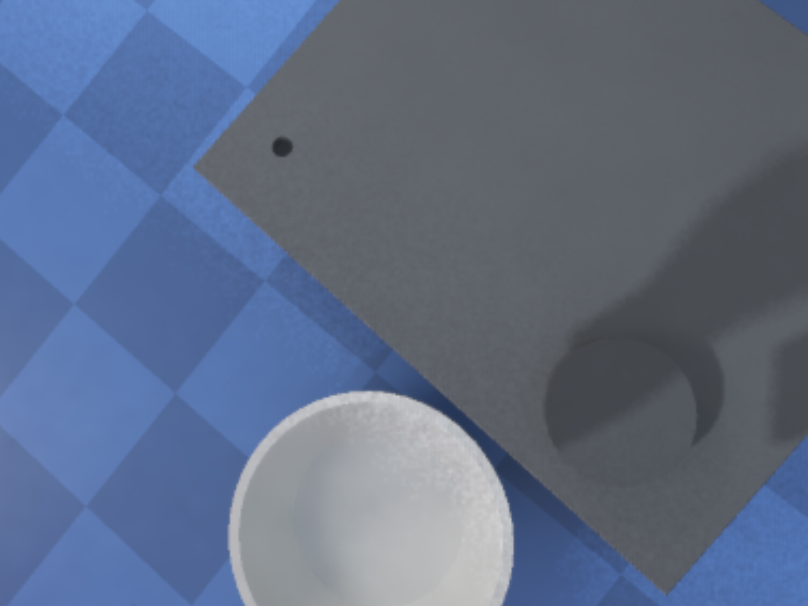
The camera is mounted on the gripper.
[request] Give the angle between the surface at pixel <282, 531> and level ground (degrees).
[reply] 45°
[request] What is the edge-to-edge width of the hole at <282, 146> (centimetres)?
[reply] 0.6 cm
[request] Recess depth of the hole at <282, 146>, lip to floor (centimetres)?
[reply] 0.5 cm
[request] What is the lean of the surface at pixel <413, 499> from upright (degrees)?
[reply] 90°
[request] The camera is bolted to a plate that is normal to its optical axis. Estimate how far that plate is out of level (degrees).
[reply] 5°
